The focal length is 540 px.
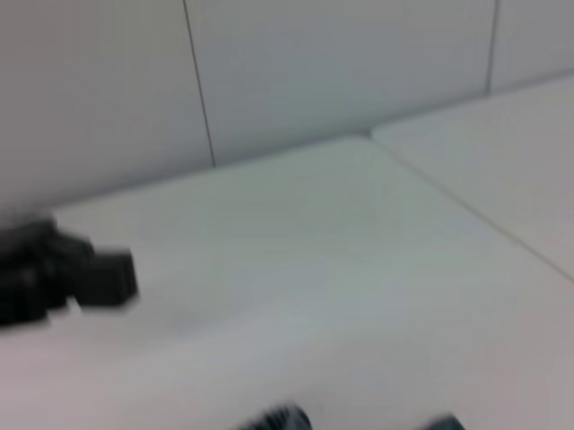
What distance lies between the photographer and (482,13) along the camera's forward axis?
26.47 inches

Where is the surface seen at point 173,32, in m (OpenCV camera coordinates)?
(-0.120, -0.185, 0.549)

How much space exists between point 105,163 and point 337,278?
303mm

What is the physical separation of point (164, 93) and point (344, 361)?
0.35 metres

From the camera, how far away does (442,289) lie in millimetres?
423

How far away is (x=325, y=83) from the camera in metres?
0.64

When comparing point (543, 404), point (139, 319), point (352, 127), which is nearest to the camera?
point (543, 404)

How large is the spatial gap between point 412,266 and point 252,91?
0.28 meters

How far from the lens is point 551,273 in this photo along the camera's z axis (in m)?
0.43

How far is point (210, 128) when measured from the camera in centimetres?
61.8

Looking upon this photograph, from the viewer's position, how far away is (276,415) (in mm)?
319

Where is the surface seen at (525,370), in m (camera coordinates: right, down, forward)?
(0.148, 0.098, 0.350)

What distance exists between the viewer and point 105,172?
0.60 metres

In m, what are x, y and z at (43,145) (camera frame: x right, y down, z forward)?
(-0.255, -0.073, 0.561)

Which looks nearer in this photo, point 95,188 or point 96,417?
point 96,417

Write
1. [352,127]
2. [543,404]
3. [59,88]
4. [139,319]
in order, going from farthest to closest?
[352,127]
[59,88]
[139,319]
[543,404]

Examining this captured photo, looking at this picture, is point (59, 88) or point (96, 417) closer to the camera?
point (96, 417)

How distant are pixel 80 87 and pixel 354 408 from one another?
40.8 centimetres

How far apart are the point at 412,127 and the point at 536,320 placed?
355mm

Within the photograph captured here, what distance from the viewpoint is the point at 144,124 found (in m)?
0.59

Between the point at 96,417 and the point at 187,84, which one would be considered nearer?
the point at 96,417

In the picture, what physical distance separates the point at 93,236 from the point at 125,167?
0.10 metres

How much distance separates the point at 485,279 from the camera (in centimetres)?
42.8
